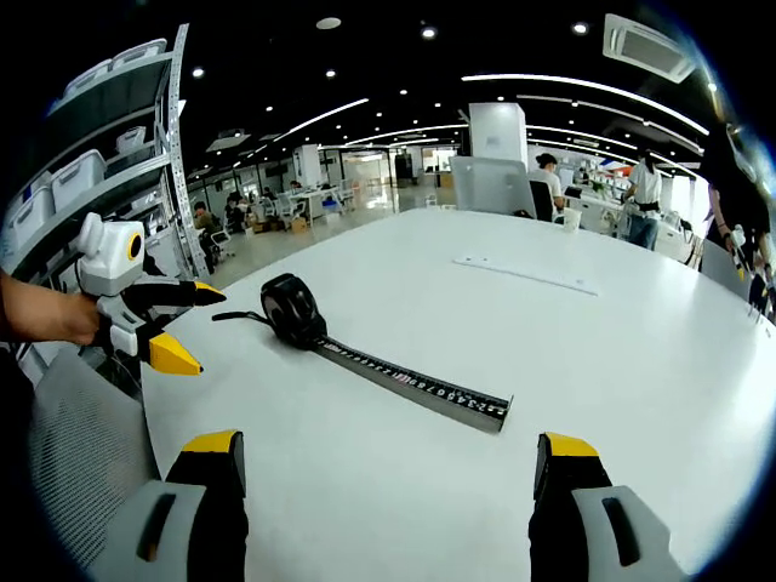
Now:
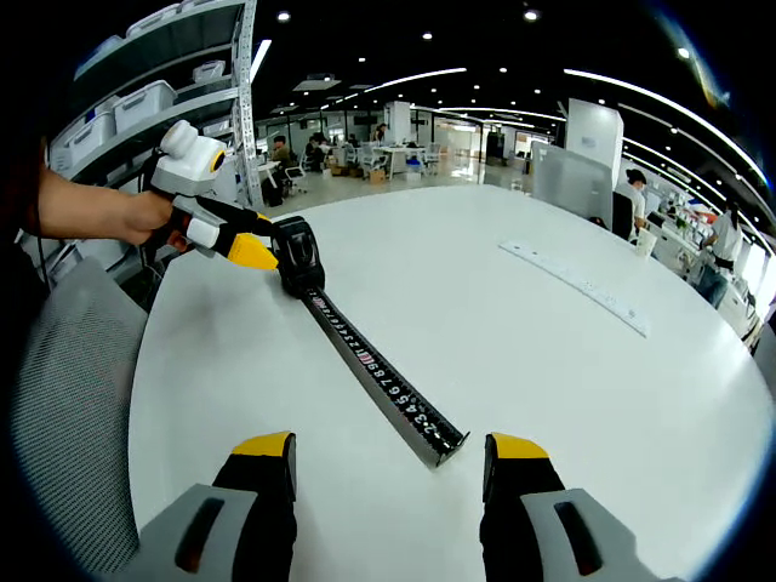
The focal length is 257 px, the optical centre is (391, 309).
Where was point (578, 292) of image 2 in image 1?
[531, 279]
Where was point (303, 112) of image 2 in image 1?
[217, 173]
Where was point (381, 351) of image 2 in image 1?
[411, 368]
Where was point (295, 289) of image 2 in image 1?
[301, 342]
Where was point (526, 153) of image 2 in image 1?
[435, 167]
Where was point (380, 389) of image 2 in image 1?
[429, 396]
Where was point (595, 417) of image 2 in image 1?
[584, 360]
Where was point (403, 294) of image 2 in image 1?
[398, 321]
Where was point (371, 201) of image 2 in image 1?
[321, 249]
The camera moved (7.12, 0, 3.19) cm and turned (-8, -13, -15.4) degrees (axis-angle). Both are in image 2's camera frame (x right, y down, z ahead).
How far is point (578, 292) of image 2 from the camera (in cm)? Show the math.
Match in image 1: (531, 279)
Lens distortion: too large to triangulate
Depth ≈ 30.1 cm
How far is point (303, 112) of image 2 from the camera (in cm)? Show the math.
Match in image 1: (217, 173)
Lens distortion: too large to triangulate
Depth ≈ 436.2 cm
